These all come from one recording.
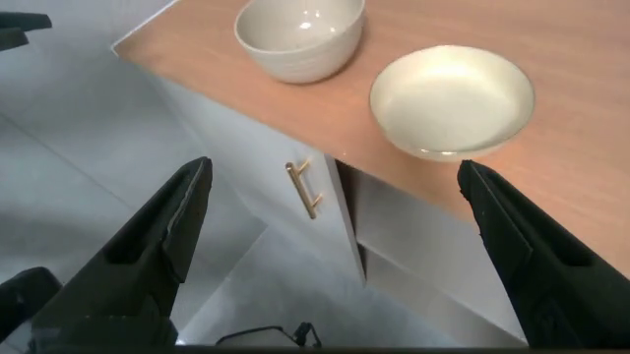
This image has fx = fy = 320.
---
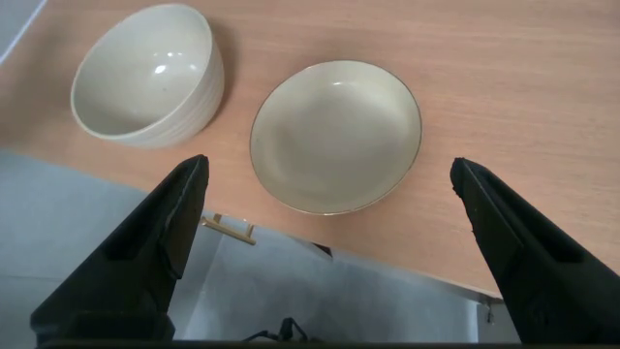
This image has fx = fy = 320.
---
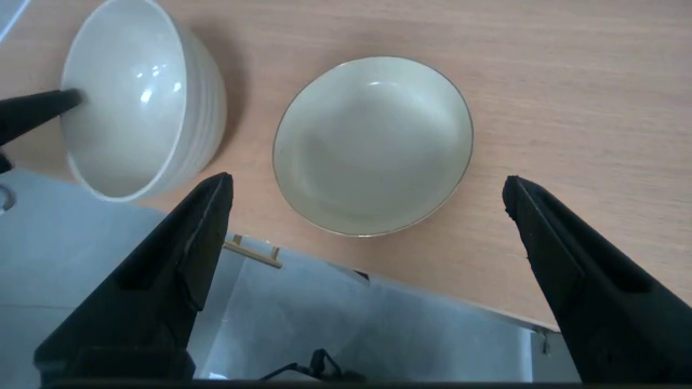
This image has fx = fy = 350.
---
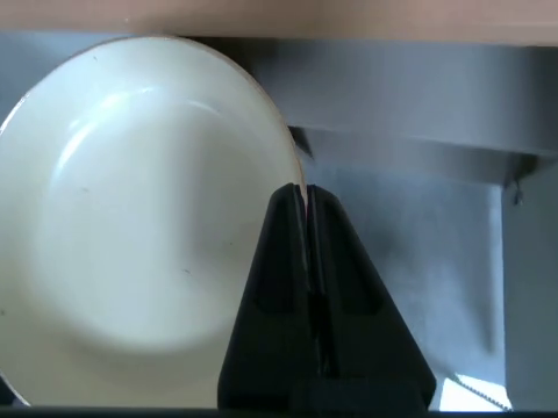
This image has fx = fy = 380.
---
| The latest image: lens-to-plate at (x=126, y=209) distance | 0.179 meters |
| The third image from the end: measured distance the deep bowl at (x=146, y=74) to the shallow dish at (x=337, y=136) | 0.220 meters |
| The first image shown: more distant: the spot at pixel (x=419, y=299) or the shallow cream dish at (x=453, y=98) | the spot at pixel (x=419, y=299) |
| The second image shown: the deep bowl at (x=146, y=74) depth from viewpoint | 0.332 meters |
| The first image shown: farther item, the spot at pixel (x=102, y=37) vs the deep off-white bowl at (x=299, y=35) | the spot at pixel (x=102, y=37) |
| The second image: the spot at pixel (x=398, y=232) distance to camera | 0.224 meters |
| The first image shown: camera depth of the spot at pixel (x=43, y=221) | 0.582 meters |
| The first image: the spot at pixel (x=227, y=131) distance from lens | 0.554 meters |
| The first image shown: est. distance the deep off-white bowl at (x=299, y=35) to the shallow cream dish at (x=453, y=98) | 0.203 meters |
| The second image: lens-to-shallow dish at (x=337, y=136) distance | 0.261 meters |
